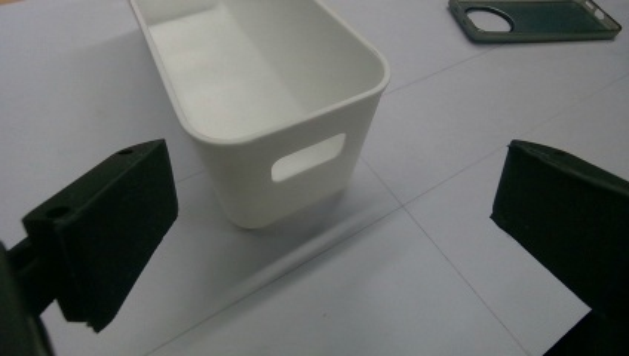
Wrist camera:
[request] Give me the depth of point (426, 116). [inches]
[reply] approx. 10.4 inches
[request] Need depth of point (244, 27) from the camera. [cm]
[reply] approx. 30.0 centimeters
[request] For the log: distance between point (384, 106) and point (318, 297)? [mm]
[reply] approx. 166 millimeters
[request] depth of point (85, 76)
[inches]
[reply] approx. 10.8 inches
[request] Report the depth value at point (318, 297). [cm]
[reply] approx. 18.2 centimeters
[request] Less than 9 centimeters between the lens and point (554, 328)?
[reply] nope
